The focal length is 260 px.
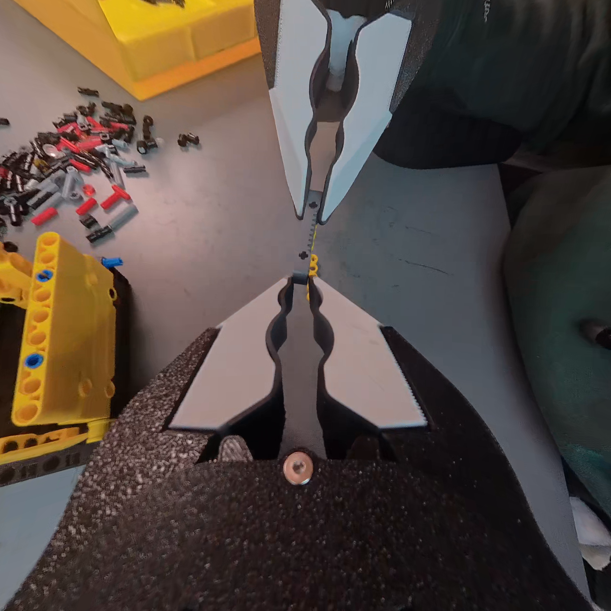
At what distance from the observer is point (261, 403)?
69mm

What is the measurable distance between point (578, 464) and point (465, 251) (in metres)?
0.161

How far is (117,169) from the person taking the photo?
20.4 cm

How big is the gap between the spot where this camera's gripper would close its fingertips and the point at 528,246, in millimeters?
190

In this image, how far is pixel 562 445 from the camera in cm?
15.0

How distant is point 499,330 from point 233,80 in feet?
1.164

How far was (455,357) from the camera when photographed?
0.187 meters

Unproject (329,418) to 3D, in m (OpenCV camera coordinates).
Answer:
(0.007, 0.033, 0.074)

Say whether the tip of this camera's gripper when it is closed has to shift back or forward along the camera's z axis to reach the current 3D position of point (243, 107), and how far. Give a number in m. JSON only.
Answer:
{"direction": "forward", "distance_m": 0.108}

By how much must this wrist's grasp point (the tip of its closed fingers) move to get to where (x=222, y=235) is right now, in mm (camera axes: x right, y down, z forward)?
(-64, -40, 46)

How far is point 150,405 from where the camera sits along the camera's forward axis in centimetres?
6.8

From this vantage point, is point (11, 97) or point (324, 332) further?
point (11, 97)

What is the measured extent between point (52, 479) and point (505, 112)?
1.495ft

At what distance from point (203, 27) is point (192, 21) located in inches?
0.47

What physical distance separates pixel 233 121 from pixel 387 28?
6.75 inches

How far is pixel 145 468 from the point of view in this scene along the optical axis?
2.18 inches

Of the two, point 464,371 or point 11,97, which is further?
point 11,97

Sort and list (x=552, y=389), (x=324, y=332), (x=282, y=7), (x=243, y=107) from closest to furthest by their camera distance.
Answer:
(x=324, y=332), (x=282, y=7), (x=552, y=389), (x=243, y=107)

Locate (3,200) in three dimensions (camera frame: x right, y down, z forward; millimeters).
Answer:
(-212, -74, 180)

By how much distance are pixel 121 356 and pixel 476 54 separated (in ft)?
1.192

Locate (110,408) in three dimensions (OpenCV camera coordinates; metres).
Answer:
(-0.095, 0.051, 0.125)

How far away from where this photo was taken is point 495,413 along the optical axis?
0.572 ft

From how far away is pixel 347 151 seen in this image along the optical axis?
0.447 feet

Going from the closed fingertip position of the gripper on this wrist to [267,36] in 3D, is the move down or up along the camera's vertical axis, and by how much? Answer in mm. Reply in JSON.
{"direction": "up", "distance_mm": 119}

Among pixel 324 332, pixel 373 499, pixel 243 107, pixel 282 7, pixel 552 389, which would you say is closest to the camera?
pixel 373 499

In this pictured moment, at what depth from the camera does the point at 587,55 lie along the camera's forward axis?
0.735ft

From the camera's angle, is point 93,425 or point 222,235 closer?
point 93,425
